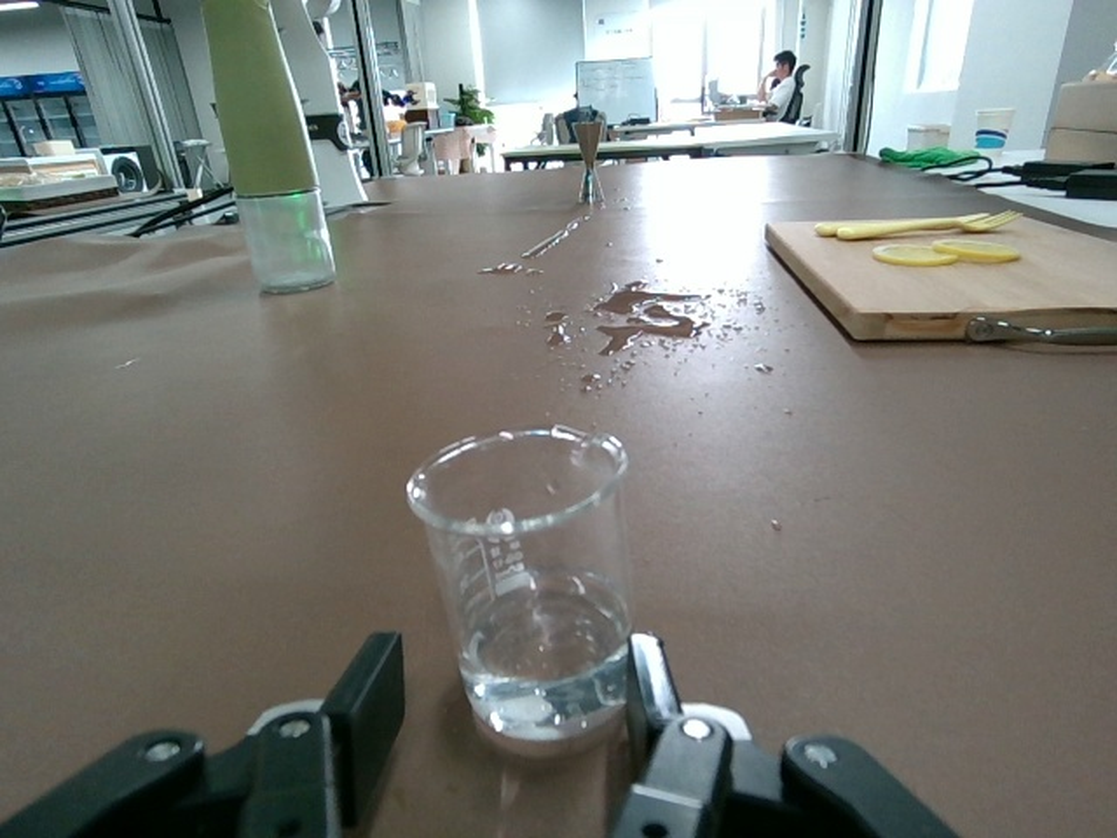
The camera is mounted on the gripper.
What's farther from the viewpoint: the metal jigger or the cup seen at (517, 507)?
The metal jigger.
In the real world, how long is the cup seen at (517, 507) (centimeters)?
7.8 cm.
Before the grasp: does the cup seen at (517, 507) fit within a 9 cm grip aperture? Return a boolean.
True
